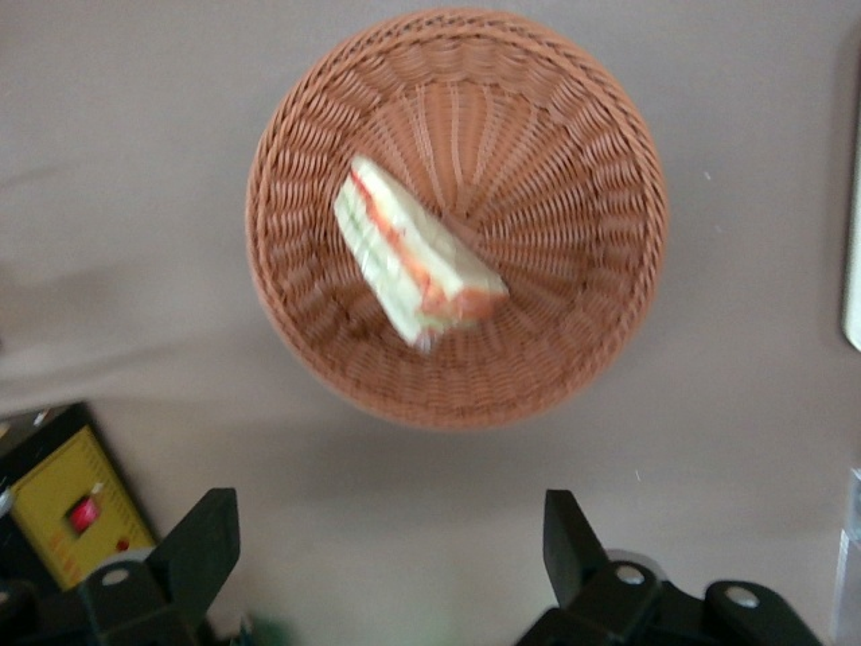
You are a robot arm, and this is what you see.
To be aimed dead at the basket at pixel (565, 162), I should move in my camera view up.
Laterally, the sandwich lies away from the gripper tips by 0.3cm right.
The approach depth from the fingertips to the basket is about 24.1cm.
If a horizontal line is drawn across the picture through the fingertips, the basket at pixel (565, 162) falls above it.
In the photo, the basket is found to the right of the gripper.
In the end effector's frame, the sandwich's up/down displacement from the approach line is 6.2cm up.
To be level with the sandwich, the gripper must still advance 16.2cm.
